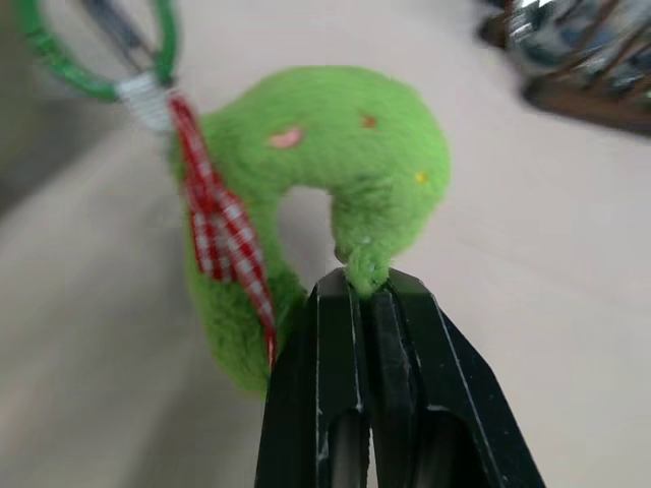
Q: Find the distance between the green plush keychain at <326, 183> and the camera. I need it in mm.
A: Roughly 83 mm from the viewpoint.
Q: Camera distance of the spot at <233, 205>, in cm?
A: Its depth is about 7.9 cm.
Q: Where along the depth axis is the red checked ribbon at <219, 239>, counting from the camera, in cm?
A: Its depth is about 8.1 cm.
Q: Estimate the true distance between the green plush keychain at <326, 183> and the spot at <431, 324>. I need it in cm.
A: approx 3.5 cm
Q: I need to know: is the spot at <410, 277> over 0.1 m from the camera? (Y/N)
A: N
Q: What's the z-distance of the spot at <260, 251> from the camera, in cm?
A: Around 8.3 cm.
